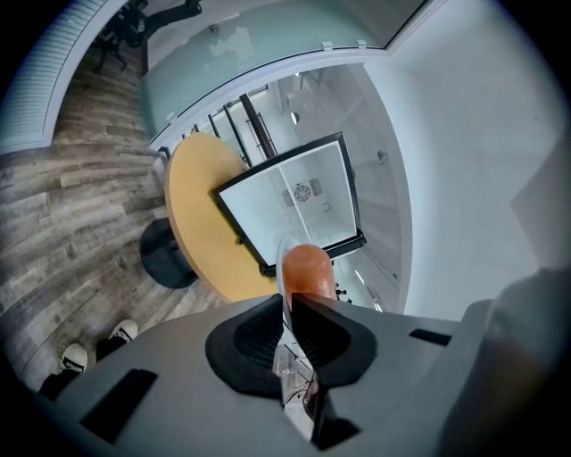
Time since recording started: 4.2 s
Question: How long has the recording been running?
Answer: 4.2 seconds

Question: So how far away from us is the sausage near <309, 267> in this picture? (in inches)
Answer: The depth is 4.3 inches.

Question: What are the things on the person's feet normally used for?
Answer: Protecting feet while walking

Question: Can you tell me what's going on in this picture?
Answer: A gripper holds a reddish-orange rounded object in a room with a yellowish table, a black-framed panel, glass partitions and a wood-look floor, while someone's shoes show at the lower left.

Question: Depth reading at pixel <341, 179>? (in inches)
Answer: About 18.0 inches.

Question: Work out how far pixel <251, 251> is from the camera's viewpoint. (in inches)
Answer: I'd say 23.5 inches.

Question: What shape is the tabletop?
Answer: Rounded, like a circle or oval

